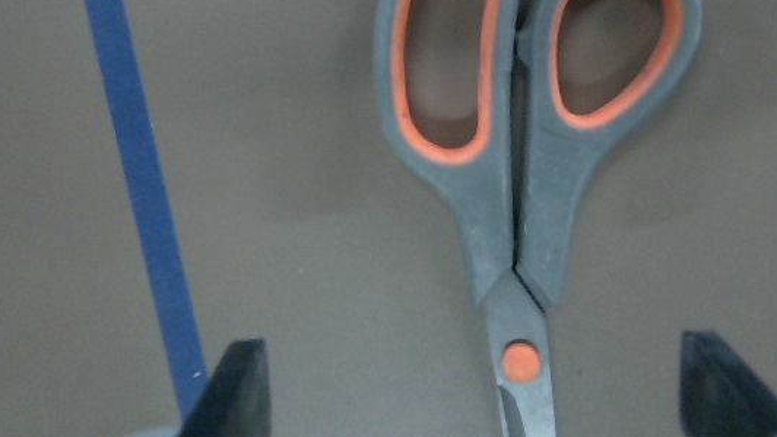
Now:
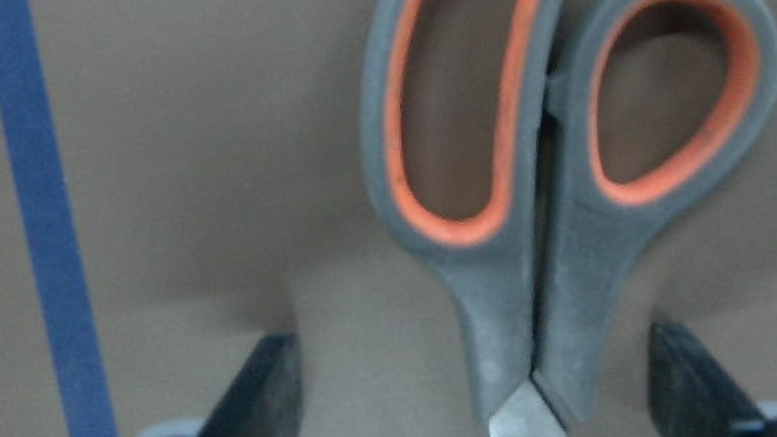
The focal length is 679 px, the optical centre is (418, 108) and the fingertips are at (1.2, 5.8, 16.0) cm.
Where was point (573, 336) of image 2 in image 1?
[544, 234]
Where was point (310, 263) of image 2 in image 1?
[339, 184]
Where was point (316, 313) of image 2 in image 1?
[344, 224]
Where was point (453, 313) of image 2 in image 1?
[450, 219]
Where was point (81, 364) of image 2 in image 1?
[166, 268]
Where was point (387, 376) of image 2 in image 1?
[402, 272]
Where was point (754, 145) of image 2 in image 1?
[681, 79]
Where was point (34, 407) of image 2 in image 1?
[132, 302]
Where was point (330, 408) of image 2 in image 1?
[356, 298]
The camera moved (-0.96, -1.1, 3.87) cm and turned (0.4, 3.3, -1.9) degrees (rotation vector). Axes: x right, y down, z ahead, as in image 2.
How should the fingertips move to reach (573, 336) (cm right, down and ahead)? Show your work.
Match in image 1: (544, 234)
Lens distortion: small
Without the rotation = (544, 234) rotated by (-0.4, -3.3, 1.9) degrees = (500, 241)
Disparity in y = 241 - 336 = -95 px
Pixels from centre = 241 - 108 = 133 px
Depth = (focal length * move down - pixels from centre * move ahead) / disparity = (679 * (-1.1) - 133 * 3.87) / (-95) = (-746.9 - 514.71) / (-95) = -1261.61 / (-95) = 13.3 cm
Right of the camera = (x - centre x) * depth / focal length = (573 - 418) * 13.3 / 679 = 3.0 cm
Down from the camera = (y - centre y) * depth / focal length = (336 - 108) * 13.3 / 679 = 4.5 cm
From the fingertips = (right, down, depth) - fingertips = (3.0, 4.5, 13.3) - (1.2, 5.8, 16.0) = (1.8, -1.3, -2.7) cm
Between the fingers? maybe
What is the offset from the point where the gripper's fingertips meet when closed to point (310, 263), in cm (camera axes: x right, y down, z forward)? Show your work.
Match in image 1: (339, 184)
Lens distortion: small
Without the rotation = (339, 184) rotated by (-0.4, -3.3, 1.9) degrees = (296, 186)
Disparity in y = 186 - 263 = -77 px
Pixels from centre = 186 - 108 = 78 px
Depth = (focal length * move down - pixels from centre * move ahead) / disparity = (679 * (-1.1) - 78 * 3.87) / (-77) = (-746.9 - 301.86) / (-77) = -1048.76 / (-77) = 13.6 cm
Right of the camera = (x - centre x) * depth / focal length = (310 - 418) * 13.6 / 679 = -2.2 cm
Down from the camera = (y - centre y) * depth / focal length = (263 - 108) * 13.6 / 679 = 3.1 cm
From the fingertips = (right, down, depth) - fingertips = (-2.2, 3.1, 13.6) - (1.2, 5.8, 16.0) = (-3.4, -2.7, -2.4) cm
Between the fingers? no
